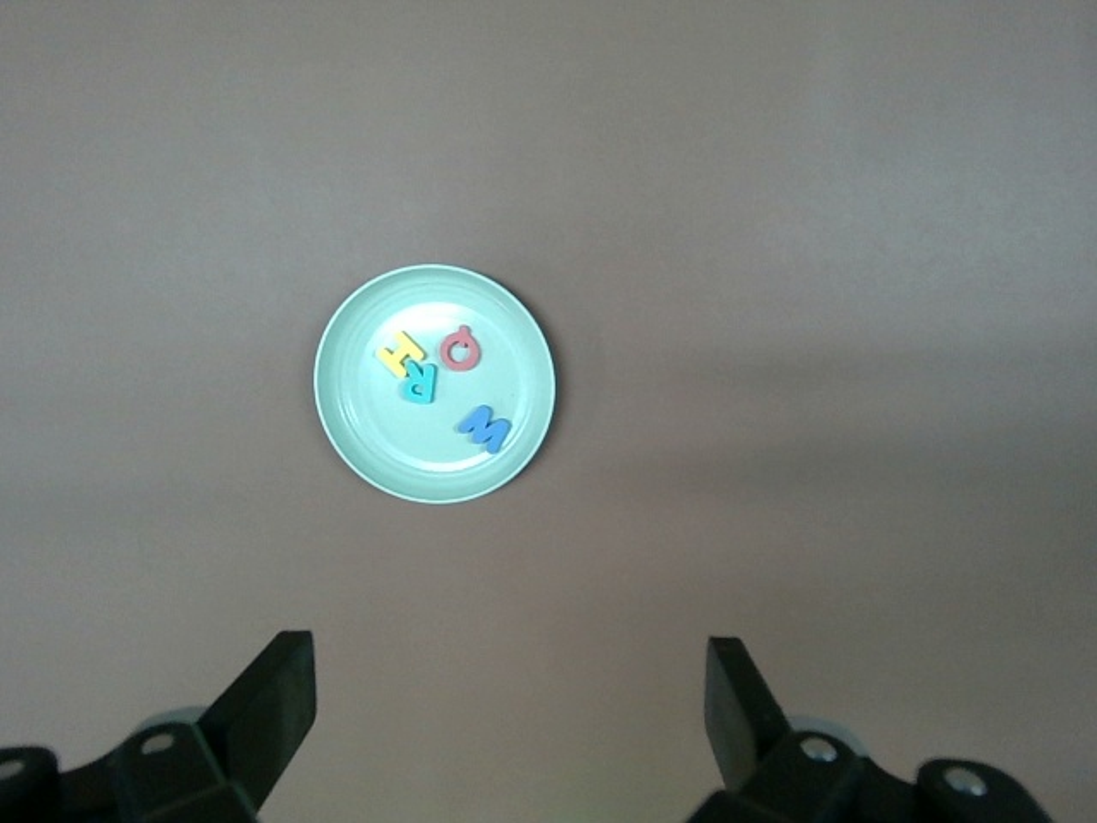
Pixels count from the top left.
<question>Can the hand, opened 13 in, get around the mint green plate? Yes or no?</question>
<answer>yes</answer>
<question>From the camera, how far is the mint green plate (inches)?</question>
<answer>22.8</answer>
